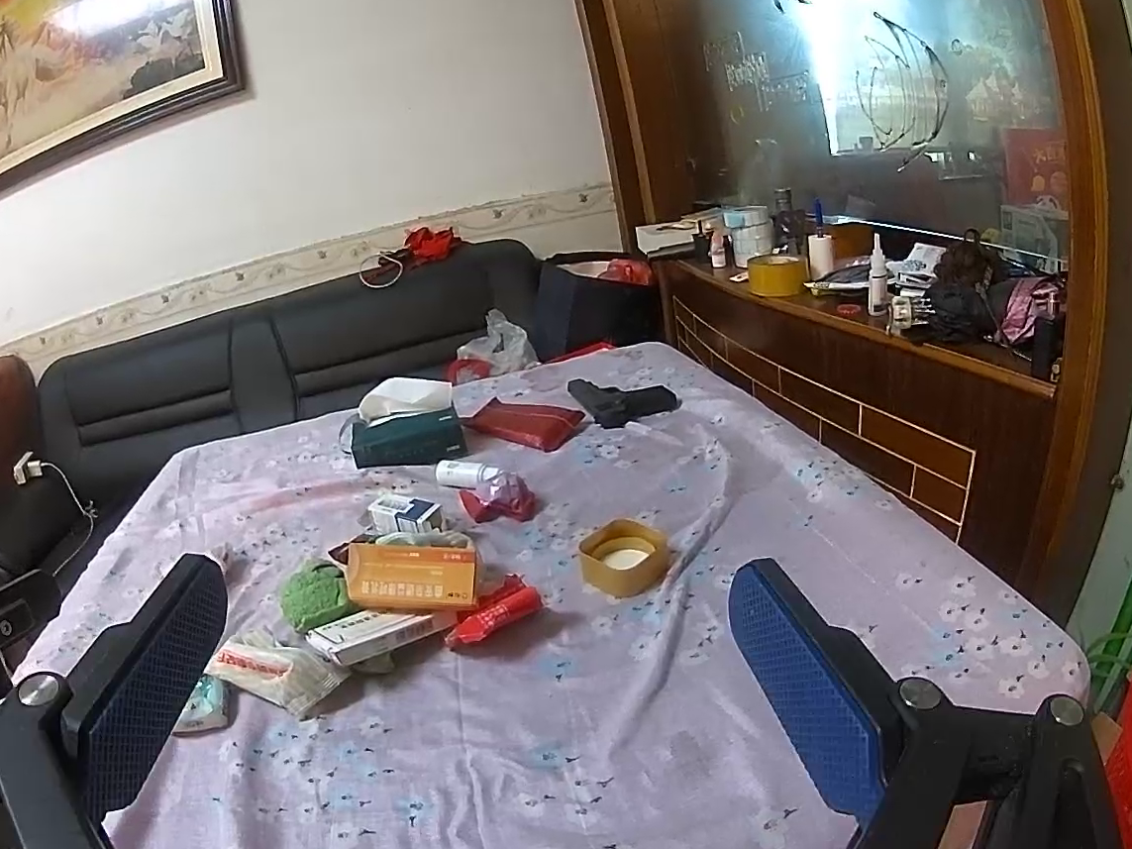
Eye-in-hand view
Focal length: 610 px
To head to the orange box at (398,578), should the plastic bag at (502,350) move down or up in the image?
down

Does the orange box at (398,578) span more than 3 centimeters in width?
yes

Is the orange box at (398,578) supposed to come closer to the camera or go farther from the camera to get to the plastic bag at (502,350)?
farther

